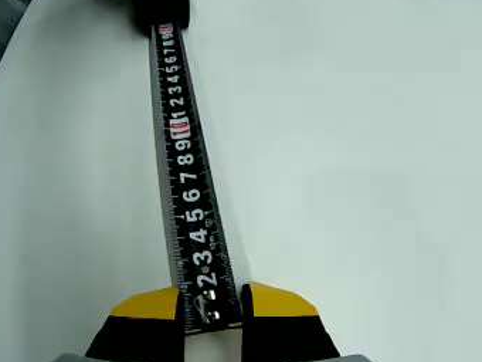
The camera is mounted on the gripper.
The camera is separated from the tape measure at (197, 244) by 4.9 in.
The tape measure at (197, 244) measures 1.0 in across.
